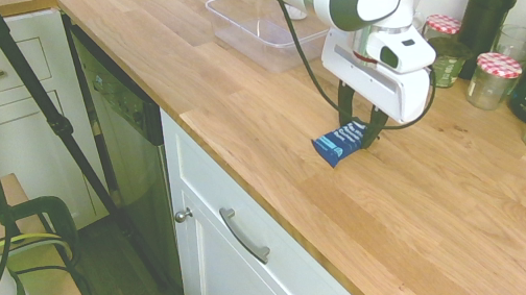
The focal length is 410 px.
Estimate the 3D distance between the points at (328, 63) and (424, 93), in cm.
18.1
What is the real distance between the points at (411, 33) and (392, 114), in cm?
11.4
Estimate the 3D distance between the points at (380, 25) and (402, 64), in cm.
6.0
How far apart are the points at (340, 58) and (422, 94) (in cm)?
15.0
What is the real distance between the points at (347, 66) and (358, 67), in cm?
2.7
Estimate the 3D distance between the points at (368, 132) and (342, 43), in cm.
14.7
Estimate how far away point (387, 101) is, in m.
0.58
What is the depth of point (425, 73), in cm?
55.0
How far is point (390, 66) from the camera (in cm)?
53.5
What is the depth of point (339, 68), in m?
0.65
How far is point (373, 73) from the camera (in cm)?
59.4
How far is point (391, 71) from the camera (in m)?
0.54
